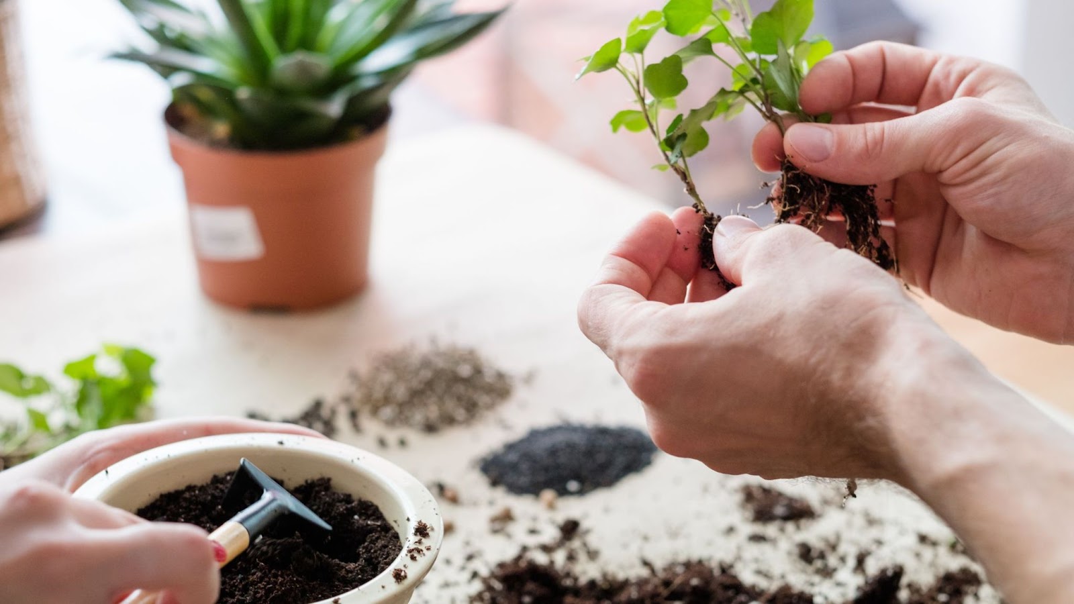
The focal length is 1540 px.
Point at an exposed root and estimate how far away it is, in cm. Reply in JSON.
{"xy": [832, 202], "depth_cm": 62.7}
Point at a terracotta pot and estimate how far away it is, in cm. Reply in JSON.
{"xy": [279, 221], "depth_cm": 81.0}
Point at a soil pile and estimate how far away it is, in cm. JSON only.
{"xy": [569, 459], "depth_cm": 72.4}
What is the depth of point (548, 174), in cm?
100.5
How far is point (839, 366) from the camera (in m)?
0.516
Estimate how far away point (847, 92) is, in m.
0.650
